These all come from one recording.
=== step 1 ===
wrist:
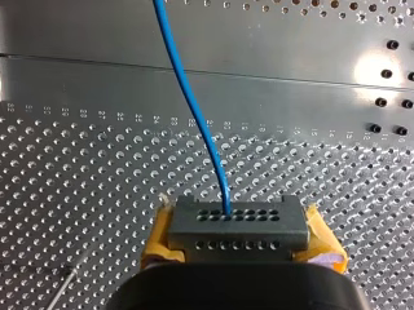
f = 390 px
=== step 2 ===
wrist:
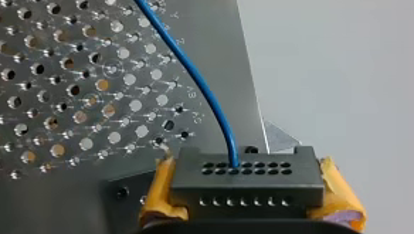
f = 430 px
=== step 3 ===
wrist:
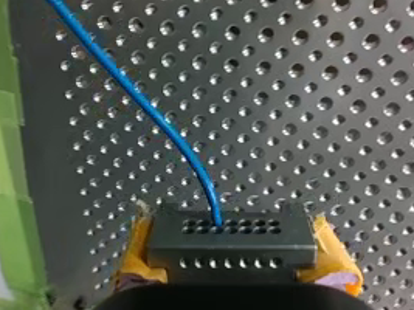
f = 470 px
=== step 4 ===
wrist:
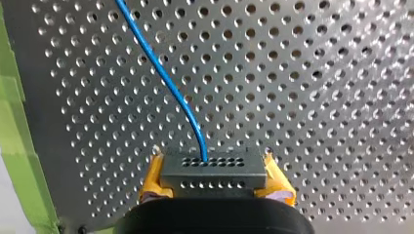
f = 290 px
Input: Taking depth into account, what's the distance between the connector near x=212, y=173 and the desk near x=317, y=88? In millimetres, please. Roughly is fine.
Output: Straight line: 192 millimetres.
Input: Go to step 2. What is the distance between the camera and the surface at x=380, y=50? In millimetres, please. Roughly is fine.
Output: The camera is 373 millimetres from the surface at x=380, y=50.
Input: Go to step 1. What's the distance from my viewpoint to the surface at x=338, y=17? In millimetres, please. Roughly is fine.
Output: I'd say 402 millimetres.
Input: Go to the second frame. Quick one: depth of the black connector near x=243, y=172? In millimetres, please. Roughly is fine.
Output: Roughly 126 millimetres from the viewpoint.
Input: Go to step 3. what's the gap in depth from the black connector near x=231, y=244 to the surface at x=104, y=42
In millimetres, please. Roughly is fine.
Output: Around 179 millimetres deeper.
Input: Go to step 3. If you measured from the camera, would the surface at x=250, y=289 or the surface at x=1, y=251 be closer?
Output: Going with the surface at x=250, y=289.
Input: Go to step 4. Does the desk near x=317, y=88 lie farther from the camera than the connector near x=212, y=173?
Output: Yep.
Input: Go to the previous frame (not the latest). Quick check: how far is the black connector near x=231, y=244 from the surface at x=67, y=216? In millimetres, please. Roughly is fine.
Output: About 287 millimetres.
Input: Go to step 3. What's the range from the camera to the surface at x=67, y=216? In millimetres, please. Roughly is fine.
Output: It's about 381 millimetres away.
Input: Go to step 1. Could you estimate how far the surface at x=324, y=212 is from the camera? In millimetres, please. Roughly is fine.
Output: Around 465 millimetres.
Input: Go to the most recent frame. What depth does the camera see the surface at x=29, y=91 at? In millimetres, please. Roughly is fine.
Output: Depth: 301 millimetres.
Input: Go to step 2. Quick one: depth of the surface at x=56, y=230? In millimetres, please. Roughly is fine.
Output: About 319 millimetres from the camera.
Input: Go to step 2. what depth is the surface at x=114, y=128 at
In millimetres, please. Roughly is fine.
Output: 323 millimetres or so.
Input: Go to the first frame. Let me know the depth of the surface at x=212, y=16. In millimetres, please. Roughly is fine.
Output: That's 408 millimetres.
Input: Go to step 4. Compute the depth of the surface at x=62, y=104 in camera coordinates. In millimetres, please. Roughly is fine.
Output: It's roughly 304 millimetres from the lens.
